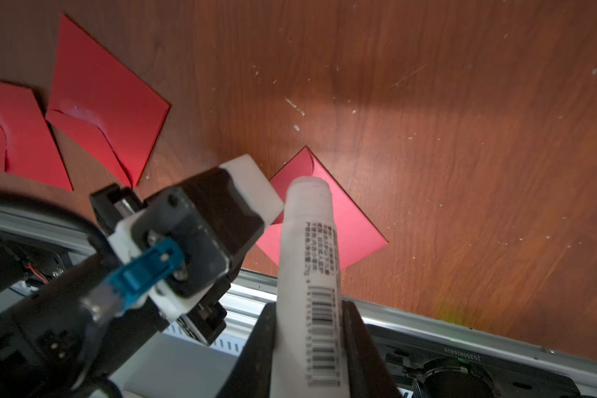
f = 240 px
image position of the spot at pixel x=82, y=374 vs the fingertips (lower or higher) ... lower
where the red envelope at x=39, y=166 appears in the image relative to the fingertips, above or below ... above
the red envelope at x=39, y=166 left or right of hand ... left
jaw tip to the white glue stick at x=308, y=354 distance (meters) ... 0.024
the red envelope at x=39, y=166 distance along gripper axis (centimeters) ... 18.0
